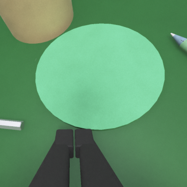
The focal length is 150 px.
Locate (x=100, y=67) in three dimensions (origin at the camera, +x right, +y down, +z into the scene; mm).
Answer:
(5, -20, 122)

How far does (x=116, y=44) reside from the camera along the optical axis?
0.132m

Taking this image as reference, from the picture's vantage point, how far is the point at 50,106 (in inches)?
4.26

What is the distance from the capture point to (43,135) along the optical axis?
10.3 centimetres

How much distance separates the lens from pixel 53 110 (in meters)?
0.107

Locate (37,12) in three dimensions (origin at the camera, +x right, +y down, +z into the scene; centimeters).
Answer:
(-4.4, -6.4, 11.6)

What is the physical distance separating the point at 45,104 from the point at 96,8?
0.373ft

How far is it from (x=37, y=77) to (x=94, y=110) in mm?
53

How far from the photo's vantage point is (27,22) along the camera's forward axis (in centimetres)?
12.1

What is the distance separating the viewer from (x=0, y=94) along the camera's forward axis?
0.389 ft

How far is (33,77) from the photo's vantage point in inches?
4.91

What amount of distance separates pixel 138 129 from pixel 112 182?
50 millimetres

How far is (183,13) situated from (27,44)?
0.143 m

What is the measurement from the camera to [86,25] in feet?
0.491

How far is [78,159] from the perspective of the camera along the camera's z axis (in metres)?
0.096

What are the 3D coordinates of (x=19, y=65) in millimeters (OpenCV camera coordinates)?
(-67, -25, 131)
